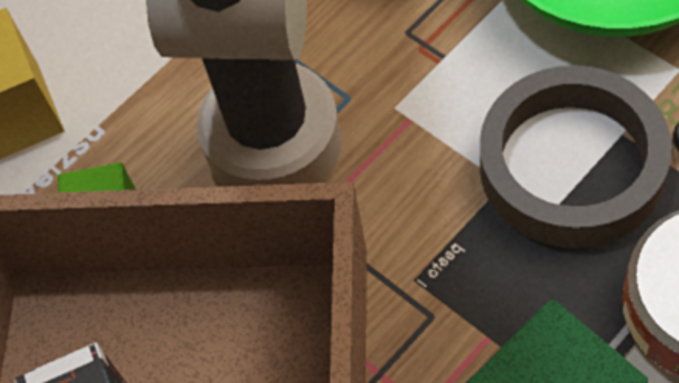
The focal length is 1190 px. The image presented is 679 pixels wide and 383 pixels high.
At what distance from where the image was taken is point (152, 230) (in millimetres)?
599

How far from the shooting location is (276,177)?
0.627m

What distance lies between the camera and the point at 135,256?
626mm

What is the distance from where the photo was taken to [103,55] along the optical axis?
722 millimetres

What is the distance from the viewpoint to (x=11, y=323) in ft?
2.077

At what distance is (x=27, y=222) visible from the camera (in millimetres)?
594

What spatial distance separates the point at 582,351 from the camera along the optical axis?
563 mm
